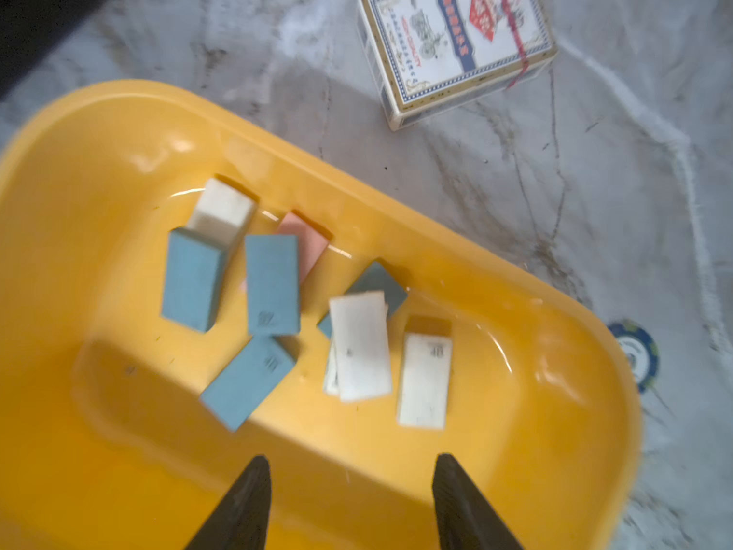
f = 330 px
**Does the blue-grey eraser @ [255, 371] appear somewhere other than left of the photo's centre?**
no

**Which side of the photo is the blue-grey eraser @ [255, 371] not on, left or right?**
right

